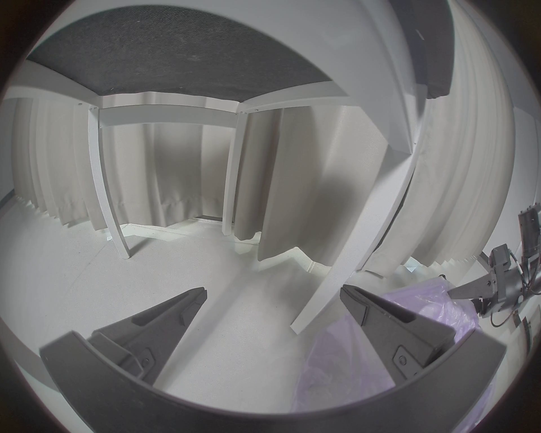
distance from camera to point (x=355, y=296):
71 millimetres
point (x=384, y=203) or point (x=258, y=155) farther away:
point (x=258, y=155)
camera range to point (x=292, y=139):
259 millimetres
point (x=196, y=241) depth beyond point (x=221, y=343):
230 millimetres
point (x=175, y=251) distance from viewpoint:
391 millimetres
real distance point (x=221, y=343) to point (x=196, y=241):
320 millimetres
point (x=258, y=155) to point (x=292, y=139) straight line:
118 millimetres
